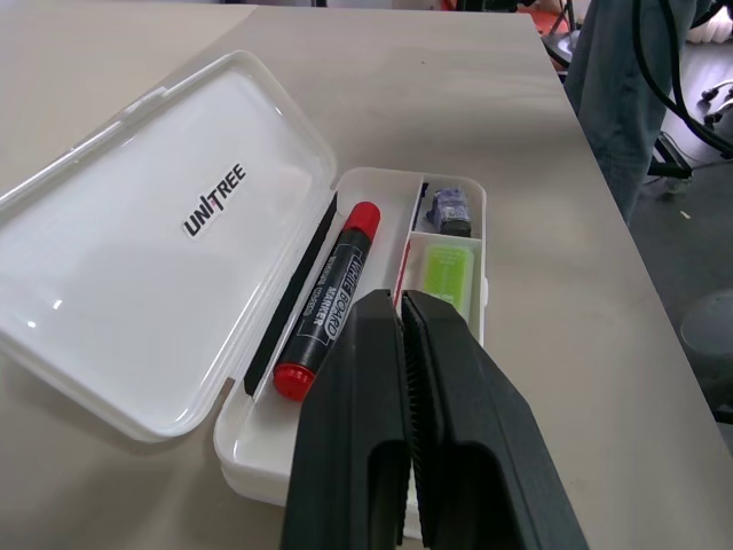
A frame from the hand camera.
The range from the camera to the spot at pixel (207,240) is nineteen centimetres.
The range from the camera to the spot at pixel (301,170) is twenty-five centimetres.
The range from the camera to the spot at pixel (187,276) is seventeen centimetres.
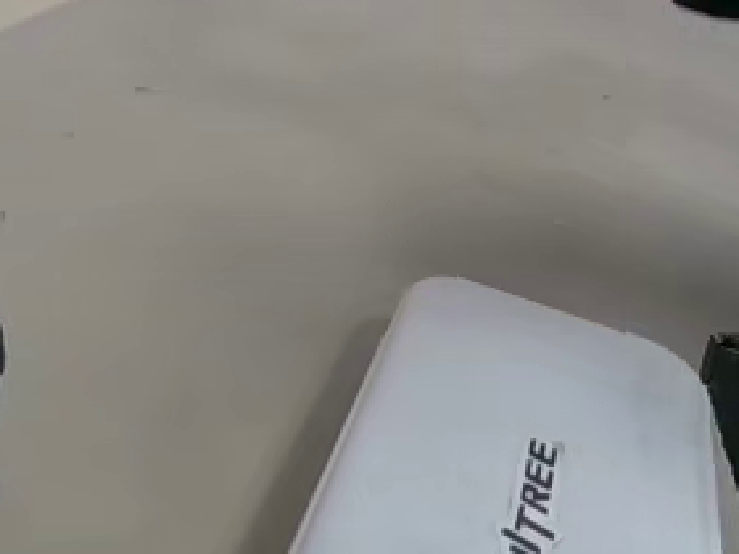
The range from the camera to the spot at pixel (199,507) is twenty-four centimetres.
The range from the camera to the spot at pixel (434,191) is forty-one centimetres.
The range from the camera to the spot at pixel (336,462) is twenty-two centimetres.
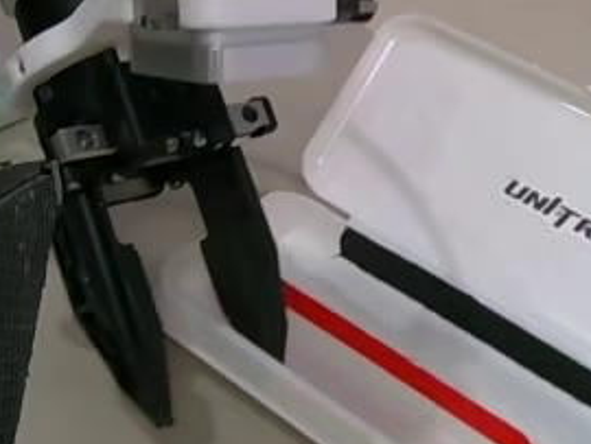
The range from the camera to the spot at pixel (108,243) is twenty-five centimetres.
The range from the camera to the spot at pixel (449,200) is thirty-four centimetres.
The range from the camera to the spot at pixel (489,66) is thirty-three centimetres.
